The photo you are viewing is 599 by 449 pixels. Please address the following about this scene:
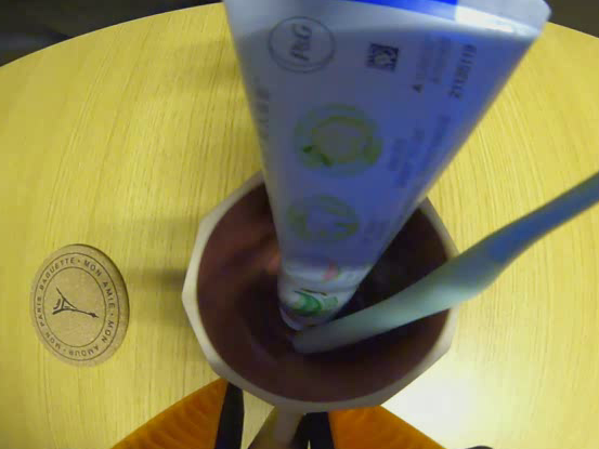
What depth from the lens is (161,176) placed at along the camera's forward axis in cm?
21.6

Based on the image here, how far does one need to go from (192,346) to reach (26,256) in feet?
0.523

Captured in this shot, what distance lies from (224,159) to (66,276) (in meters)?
0.144

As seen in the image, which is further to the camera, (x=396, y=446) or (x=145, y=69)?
(x=145, y=69)

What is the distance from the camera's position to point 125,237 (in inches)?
8.13

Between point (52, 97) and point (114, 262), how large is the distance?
207 mm

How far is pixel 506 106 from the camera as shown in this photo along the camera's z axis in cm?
21.0

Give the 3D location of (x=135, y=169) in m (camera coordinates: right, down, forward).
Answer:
(-0.112, -0.044, 0.219)

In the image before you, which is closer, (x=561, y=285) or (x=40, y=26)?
(x=561, y=285)

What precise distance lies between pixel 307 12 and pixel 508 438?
0.259 metres

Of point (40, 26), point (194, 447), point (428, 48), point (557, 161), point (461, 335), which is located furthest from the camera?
point (40, 26)

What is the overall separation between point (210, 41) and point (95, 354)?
0.931ft

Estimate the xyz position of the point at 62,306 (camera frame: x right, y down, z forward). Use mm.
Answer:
(-163, 66, 194)

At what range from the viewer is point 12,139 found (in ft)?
0.798

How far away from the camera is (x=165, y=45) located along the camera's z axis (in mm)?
250

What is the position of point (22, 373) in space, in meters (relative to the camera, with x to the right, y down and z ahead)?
(-0.214, 0.135, 0.184)

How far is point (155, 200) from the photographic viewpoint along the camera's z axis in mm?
211

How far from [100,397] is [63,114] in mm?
265

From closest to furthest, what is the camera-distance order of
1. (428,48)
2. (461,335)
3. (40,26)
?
(428,48) → (461,335) → (40,26)

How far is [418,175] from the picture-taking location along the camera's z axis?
7.0 centimetres

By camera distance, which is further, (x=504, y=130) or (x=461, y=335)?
(x=504, y=130)

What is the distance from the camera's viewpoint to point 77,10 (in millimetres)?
217

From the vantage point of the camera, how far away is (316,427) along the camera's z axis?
0.325 ft
